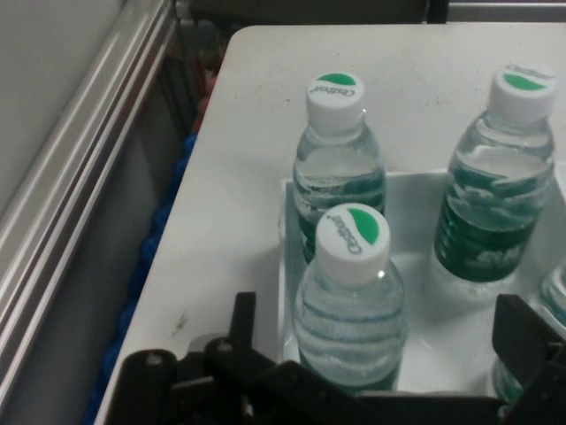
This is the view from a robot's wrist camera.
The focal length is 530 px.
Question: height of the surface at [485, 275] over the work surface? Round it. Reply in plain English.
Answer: Its height is 5 centimeters.

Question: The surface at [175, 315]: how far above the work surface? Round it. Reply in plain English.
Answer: It's 0 centimeters up.

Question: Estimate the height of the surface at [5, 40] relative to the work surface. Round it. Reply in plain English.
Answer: Its height is 9 centimeters.

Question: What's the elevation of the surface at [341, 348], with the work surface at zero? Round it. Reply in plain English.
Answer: Its height is 13 centimeters.

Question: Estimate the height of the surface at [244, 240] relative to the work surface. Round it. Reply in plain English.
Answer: Its height is 0 centimeters.

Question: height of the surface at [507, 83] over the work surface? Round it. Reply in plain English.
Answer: It's 19 centimeters up.

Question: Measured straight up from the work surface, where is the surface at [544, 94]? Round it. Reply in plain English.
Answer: It's 18 centimeters up.

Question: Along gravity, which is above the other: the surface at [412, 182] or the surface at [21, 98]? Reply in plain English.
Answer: The surface at [412, 182] is higher.

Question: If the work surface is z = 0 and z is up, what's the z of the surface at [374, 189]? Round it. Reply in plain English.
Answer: It's 11 centimeters up.

